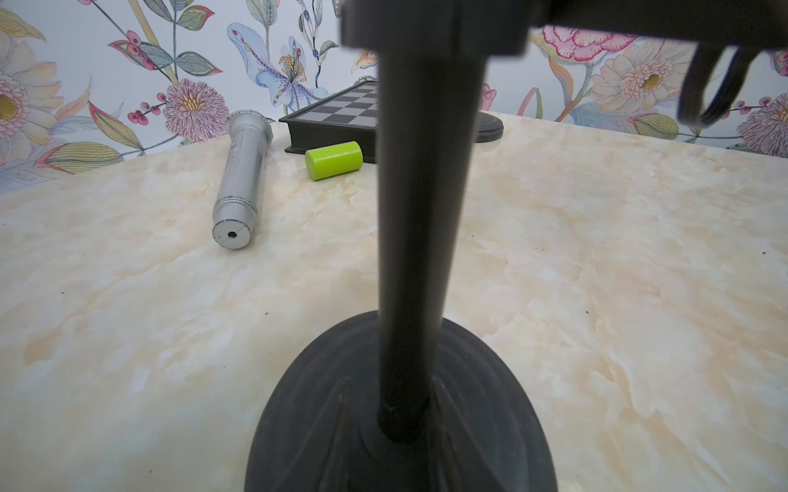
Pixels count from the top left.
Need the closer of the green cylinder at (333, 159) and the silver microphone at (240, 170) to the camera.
The silver microphone.
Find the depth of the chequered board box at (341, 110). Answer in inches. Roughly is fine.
15 in.
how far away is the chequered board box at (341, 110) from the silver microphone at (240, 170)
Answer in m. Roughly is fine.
0.19 m.
